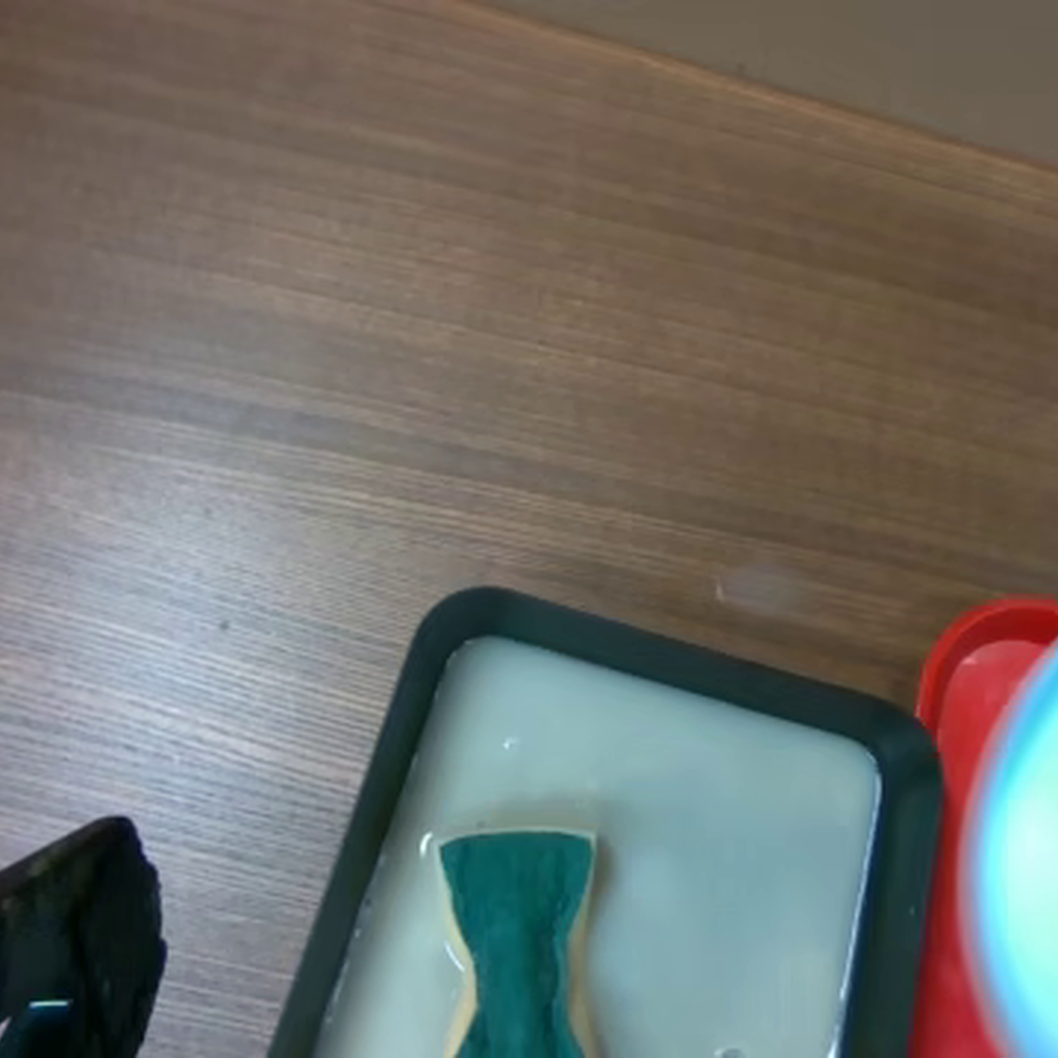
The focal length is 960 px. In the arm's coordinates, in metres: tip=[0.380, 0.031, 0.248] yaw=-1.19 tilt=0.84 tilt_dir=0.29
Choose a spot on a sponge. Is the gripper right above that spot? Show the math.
Sponge: at (518, 871)
Spot straight below the gripper: (555, 897)
Offset right in the picture ≈ -0.012 m
Offset up in the picture ≈ 0.007 m
Picture right, in the arm's axes = (cos(yaw), sin(yaw)) = (cos(-1.19), sin(-1.19)) = (0.372, -0.928)
Picture up, in the arm's axes = (-sin(yaw), cos(yaw)) = (0.928, 0.372)
Move = offset right × picture right + offset up × picture up = -0.012 × (0.372, -0.928) + 0.007 × (0.928, 0.372) = (0.002, 0.014) m
Target = tip + move = (0.380, 0.031) + (0.002, 0.014) = (0.382, 0.045) m
Distance to move = √(0.002² + 0.014²) = 0.014 m
Lined up (within 0.02 m)? 0.014 < 0.02, so yes
